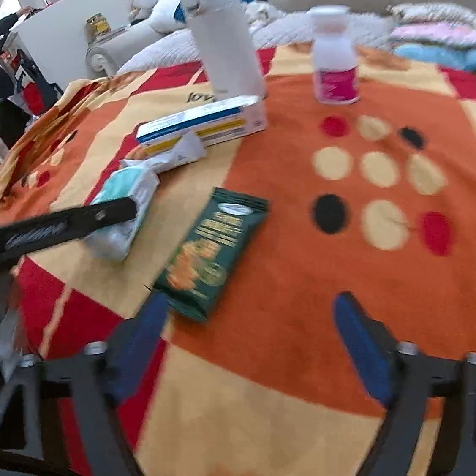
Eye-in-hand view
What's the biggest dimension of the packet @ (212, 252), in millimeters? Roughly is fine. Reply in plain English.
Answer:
98 millimetres end to end.
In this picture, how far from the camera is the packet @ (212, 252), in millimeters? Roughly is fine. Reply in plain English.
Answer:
Its depth is about 170 millimetres.
